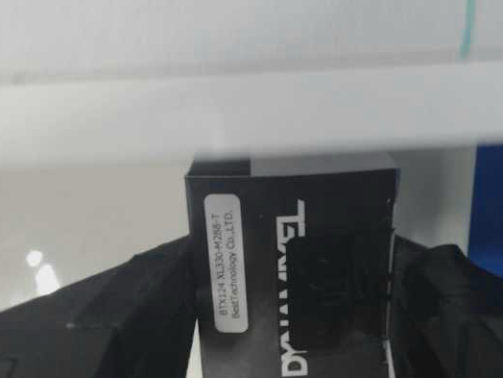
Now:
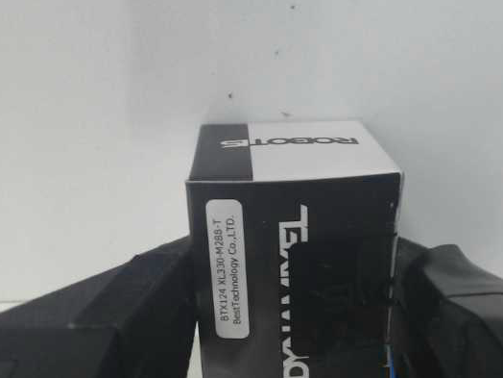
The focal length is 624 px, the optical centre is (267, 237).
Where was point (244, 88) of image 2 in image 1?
out of view
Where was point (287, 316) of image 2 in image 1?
moved
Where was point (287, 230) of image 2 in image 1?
moved
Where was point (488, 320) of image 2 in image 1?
on the gripper
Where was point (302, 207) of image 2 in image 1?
moved
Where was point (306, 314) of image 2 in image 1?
moved
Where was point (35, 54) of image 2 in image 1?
out of view
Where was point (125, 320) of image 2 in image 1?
on the gripper
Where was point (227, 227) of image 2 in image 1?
moved
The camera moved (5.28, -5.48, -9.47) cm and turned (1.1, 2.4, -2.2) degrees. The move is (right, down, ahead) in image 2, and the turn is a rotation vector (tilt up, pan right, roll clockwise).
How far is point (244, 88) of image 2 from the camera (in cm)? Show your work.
In image 1: out of view, so can't triangulate
Estimated depth: about 18.1 cm
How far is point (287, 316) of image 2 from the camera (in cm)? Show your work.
In image 1: it moved, so can't triangulate
Estimated depth: about 14.5 cm
